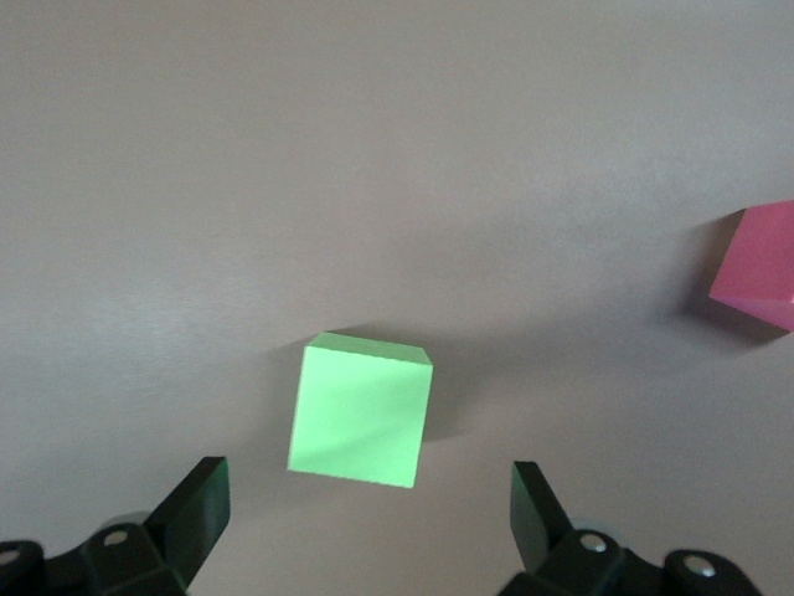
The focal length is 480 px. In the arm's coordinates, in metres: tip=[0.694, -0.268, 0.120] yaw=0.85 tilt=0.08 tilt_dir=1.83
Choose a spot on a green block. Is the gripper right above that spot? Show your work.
Green block: pixel (365, 388)
Going straight down, the gripper lands at: (373, 431)
Gap right in the picture ≈ -0.003 m
Gap up in the picture ≈ 0.021 m
Picture right, in the arm's axes = (cos(yaw), sin(yaw)) = (cos(0.85), sin(0.85)) = (0.660, 0.751)
Picture up, in the arm's axes = (-sin(yaw), cos(yaw)) = (-0.751, 0.660)
Move = gap right × picture right + gap up × picture up = -0.003 × (0.660, 0.751) + 0.021 × (-0.751, 0.660) = (-0.018, 0.012) m
New position = tip + move = (0.694, -0.268) + (-0.018, 0.012) = (0.676, -0.256) m
Distance to move = √((-0.018)² + 0.012²) = 0.022 m
Lined up (within 0.02 m)? 0.022 ≥ 0.02, so no
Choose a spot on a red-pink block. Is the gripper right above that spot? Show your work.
Red-pink block: pixel (753, 282)
Going straight down, the gripper lands at: (373, 431)
Gap right in the picture ≈ 0.212 m
Gap up in the picture ≈ 0.068 m
Picture right, in the arm's axes = (cos(yaw), sin(yaw)) = (cos(0.85), sin(0.85)) = (0.660, 0.751)
Picture up, in the arm's axes = (-sin(yaw), cos(yaw)) = (-0.751, 0.660)
Move = gap right × picture right + gap up × picture up = 0.212 × (0.660, 0.751) + 0.068 × (-0.751, 0.660) = (0.089, 0.204) m
New position = tip + move = (0.694, -0.268) + (0.089, 0.204) = (0.783, -0.064) m
Distance to move = √(0.089² + 0.204²) = 0.223 m
Lined up (within 0.02 m)? 0.223 ≥ 0.02, so no
